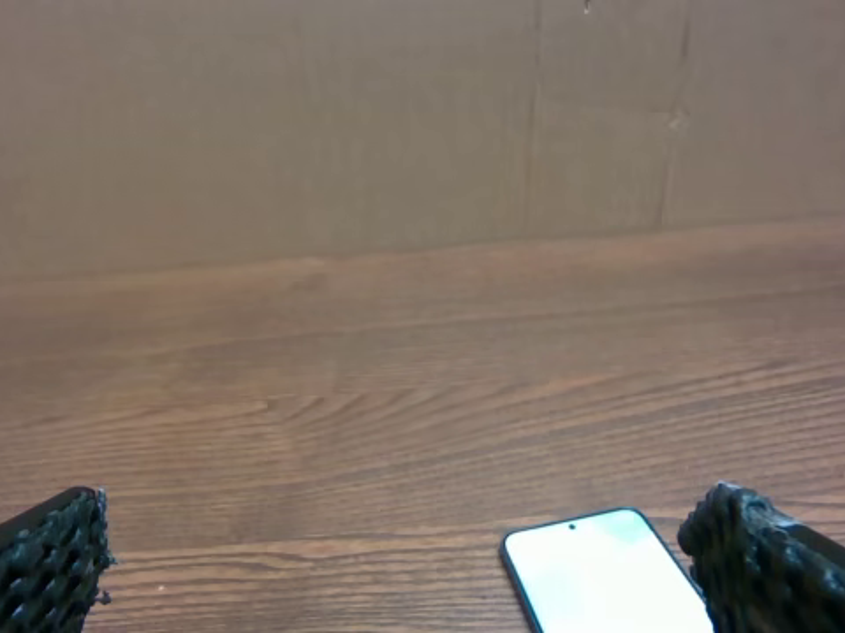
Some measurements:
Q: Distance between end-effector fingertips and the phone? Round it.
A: Approximately 8 in
